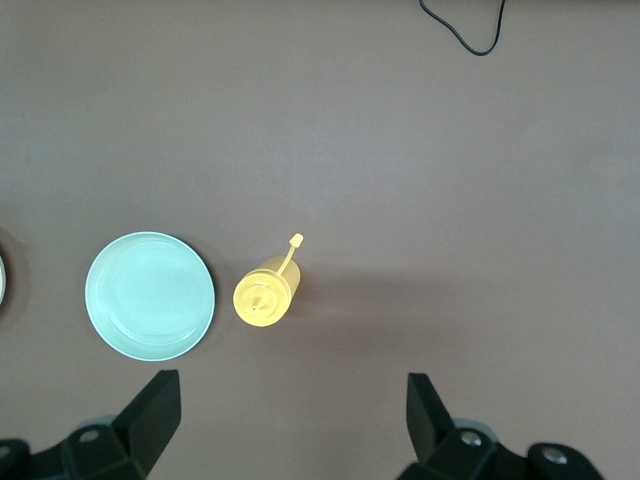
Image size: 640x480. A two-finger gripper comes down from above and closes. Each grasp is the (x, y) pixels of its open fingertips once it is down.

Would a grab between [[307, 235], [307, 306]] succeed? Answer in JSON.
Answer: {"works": false, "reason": "slips"}

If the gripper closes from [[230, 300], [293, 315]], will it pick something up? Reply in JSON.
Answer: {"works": true}

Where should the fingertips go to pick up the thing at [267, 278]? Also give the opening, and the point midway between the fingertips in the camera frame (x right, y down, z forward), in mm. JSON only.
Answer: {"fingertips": [[263, 329], [270, 260]], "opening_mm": 83, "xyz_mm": [-65, 62, 452]}

